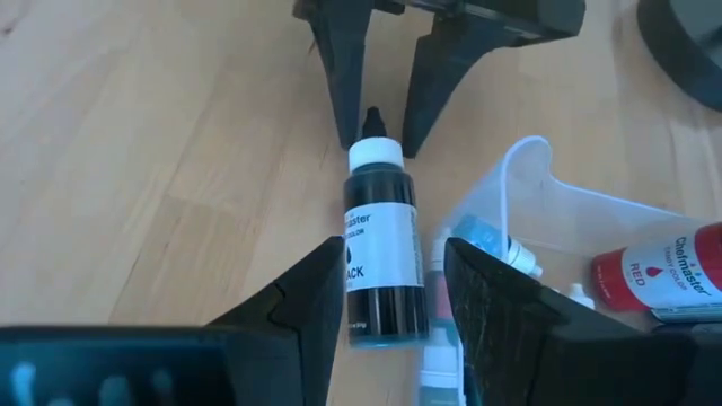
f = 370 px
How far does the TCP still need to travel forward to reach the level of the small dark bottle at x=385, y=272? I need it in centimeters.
It's 3.4 cm.
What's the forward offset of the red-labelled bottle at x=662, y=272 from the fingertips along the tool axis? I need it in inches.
About 2.4 in, forward only.
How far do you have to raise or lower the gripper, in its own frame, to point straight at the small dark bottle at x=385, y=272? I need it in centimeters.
Go 2.3 cm down.
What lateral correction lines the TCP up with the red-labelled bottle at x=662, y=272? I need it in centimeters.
About 13.9 cm right, I think.
